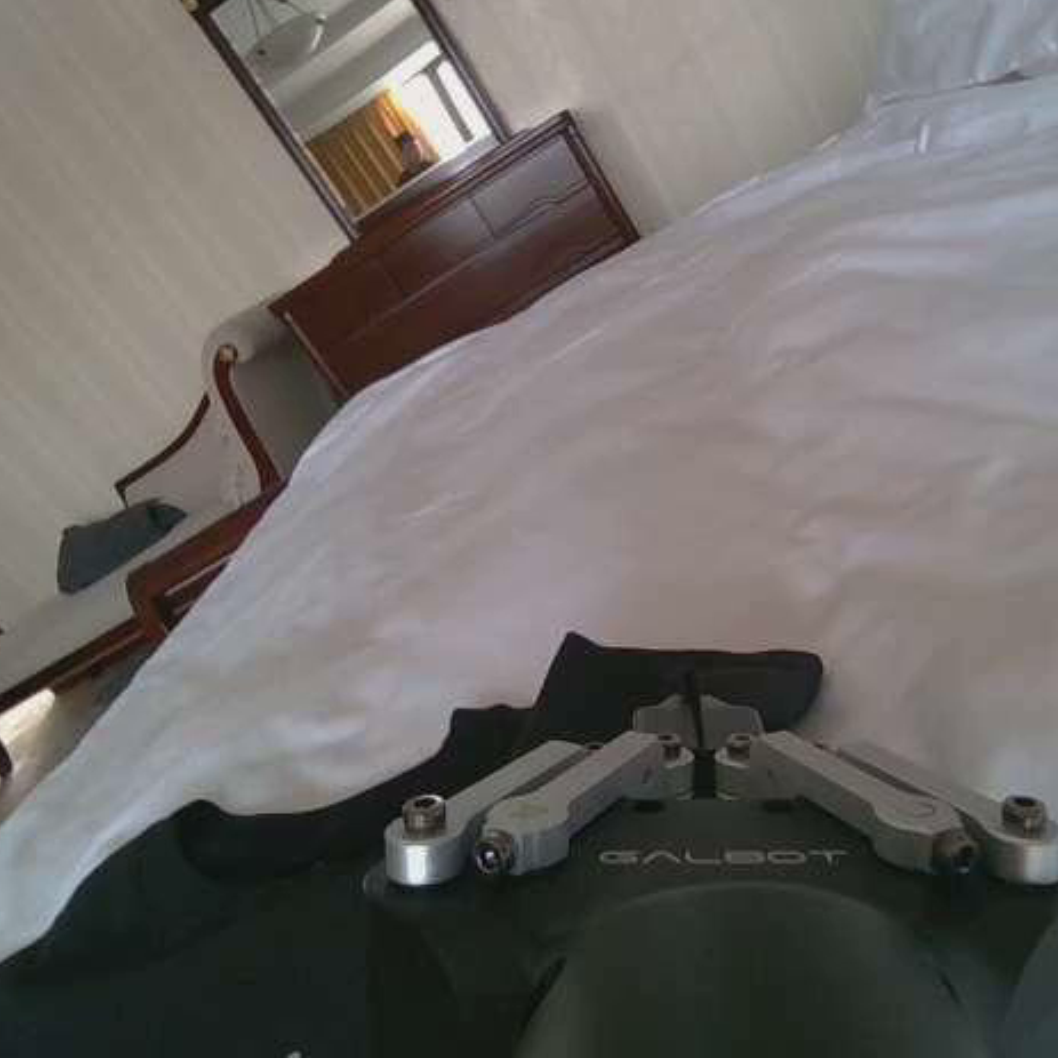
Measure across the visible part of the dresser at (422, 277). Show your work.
Real size ~ 109.4 cm
Edge pixels: (304, 347), (602, 173)
Apparent size = sqrt((602 - 304)**2 + (347 - 173)**2) = 345 px
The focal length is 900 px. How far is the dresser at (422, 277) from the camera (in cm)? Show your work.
Depth = focal length * real size / apparent size = 900 * 109.4 / 345 = 285.4 cm
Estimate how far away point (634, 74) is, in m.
2.96
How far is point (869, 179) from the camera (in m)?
0.87
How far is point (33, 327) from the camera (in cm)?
320.5
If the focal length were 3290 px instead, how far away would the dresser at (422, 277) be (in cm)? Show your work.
Depth = focal length * real size / apparent size = 3290 * 109.4 / 345 = 1043.3 cm
